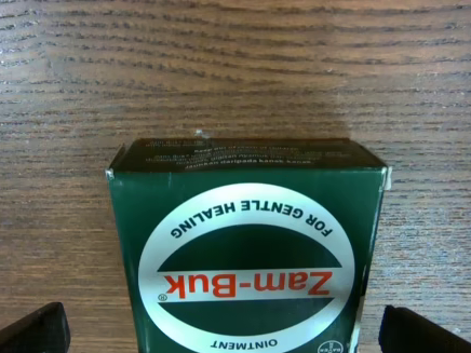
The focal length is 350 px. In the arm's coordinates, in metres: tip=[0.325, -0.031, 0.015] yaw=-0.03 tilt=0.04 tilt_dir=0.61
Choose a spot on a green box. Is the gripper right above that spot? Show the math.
Green box: pixel (247, 212)
Where the gripper would land: (232, 318)
Offset right in the picture: about 0.004 m
Offset up in the picture: about 0.033 m
Picture right, in the arm's axes = (cos(yaw), sin(yaw)) = (cos(-0.03), sin(-0.03)) = (1.000, -0.030)
Picture up, in the arm's axes = (-sin(yaw), cos(yaw)) = (0.030, 1.000)
Move = offset right * picture right + offset up * picture up = 0.004 * (1.000, -0.030) + 0.033 * (0.030, 1.000) = (0.005, 0.033) m
New position = tip + move = (0.325, -0.031) + (0.005, 0.033) = (0.330, 0.002) m
Distance to move = sqrt(0.005^2 + 0.033^2) = 0.033 m
Lined up (within 0.02 m)? 0.033 >= 0.02, so no
